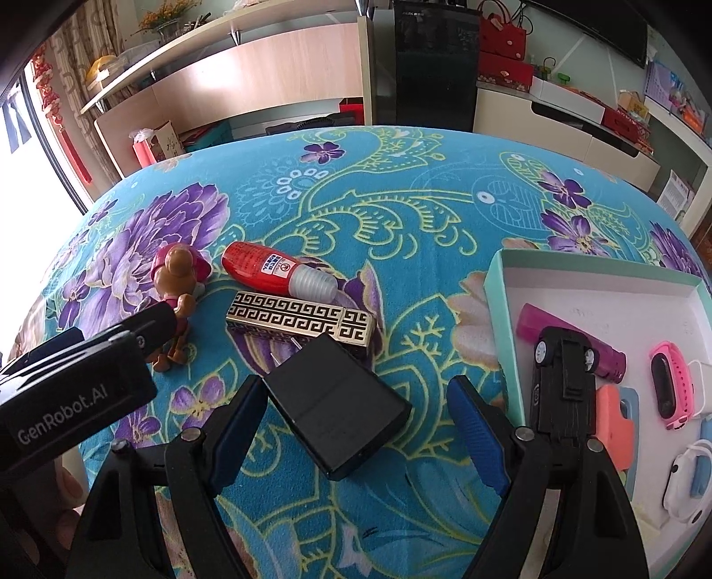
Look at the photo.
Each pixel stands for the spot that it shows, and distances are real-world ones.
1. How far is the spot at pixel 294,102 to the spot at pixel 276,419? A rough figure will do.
142 cm
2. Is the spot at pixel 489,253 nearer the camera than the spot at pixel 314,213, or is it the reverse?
the spot at pixel 489,253
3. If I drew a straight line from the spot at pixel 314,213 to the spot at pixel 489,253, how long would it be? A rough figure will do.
13 cm
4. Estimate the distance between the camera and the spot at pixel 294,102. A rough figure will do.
104 cm
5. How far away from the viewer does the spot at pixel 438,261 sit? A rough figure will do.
16 cm
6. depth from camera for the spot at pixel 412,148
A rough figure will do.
23 cm
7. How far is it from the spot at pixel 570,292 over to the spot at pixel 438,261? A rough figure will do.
9 cm
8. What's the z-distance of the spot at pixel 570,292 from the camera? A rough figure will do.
14 cm
